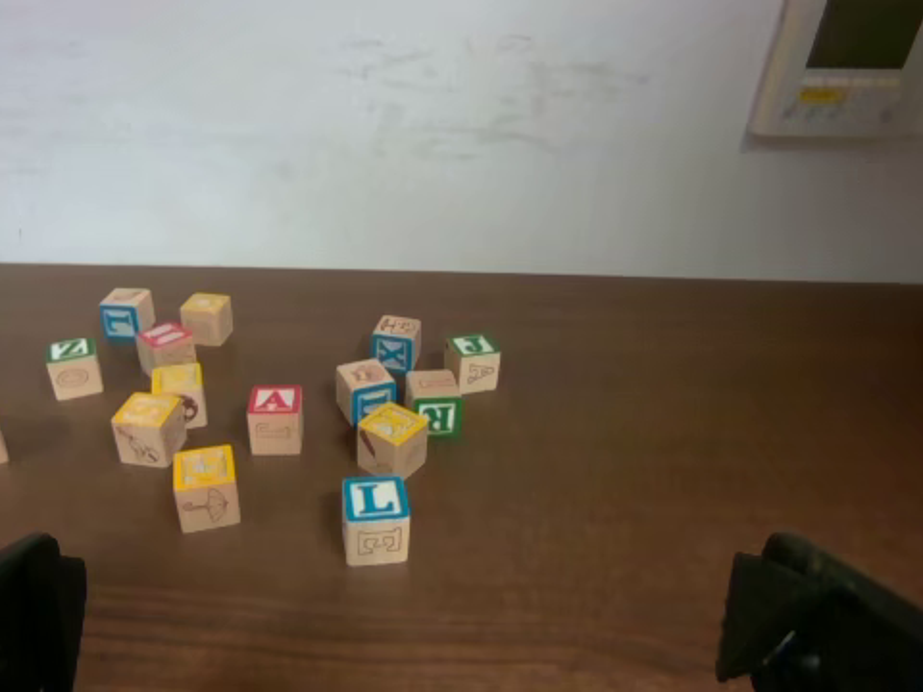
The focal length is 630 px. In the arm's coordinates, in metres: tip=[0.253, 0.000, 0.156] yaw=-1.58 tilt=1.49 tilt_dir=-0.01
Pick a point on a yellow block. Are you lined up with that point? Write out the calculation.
Yellow block: pixel (204, 468)
Going straight down, the gripper lands: below the image
Offset right in the image ≈ -0.088 m
Offset up in the image ≈ 0.183 m
Image right, in the arm's axes = (cos(yaw), sin(yaw)) = (cos(-1.58), sin(-1.58)) = (-0.009, -1.000)
Image up, in the arm's axes = (-sin(yaw), cos(yaw)) = (1.000, -0.009)
Move = offset right * image right + offset up * image up = -0.088 * (-0.009, -1.000) + 0.183 * (1.000, -0.009) = (0.184, 0.086) m
New position = tip + move = (0.253, 0.000) + (0.184, 0.086) = (0.437, 0.086) m
Length of the move = sqrt(0.184^2 + 0.086^2) = 0.203 m
Lined up (within 0.02 m)? 0.203 >= 0.02, so no
